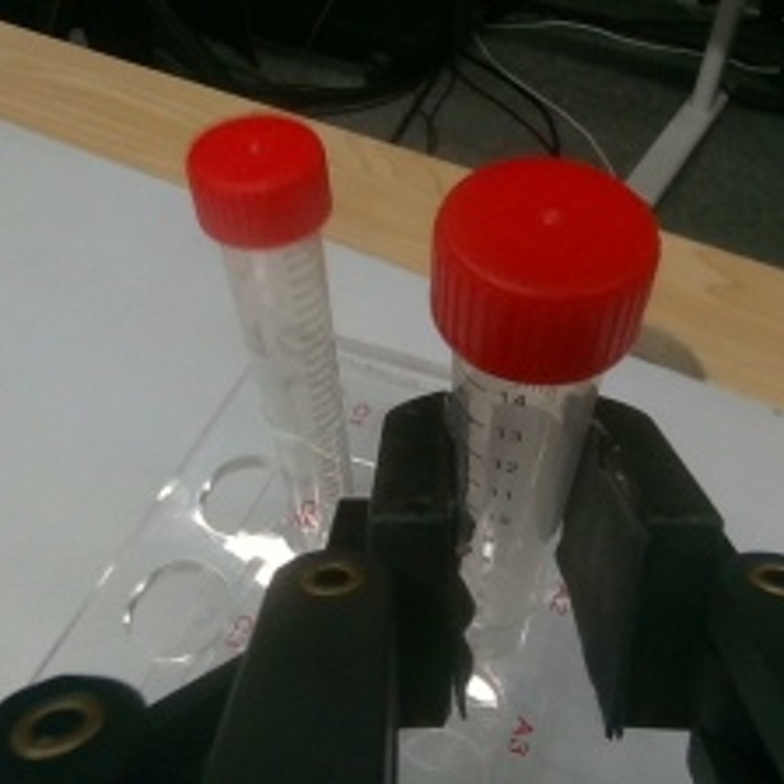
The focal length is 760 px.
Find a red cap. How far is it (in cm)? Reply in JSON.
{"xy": [547, 232], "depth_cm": 5.5}
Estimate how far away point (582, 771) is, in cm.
17.8
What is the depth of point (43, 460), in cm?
23.1
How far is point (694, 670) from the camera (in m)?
0.076
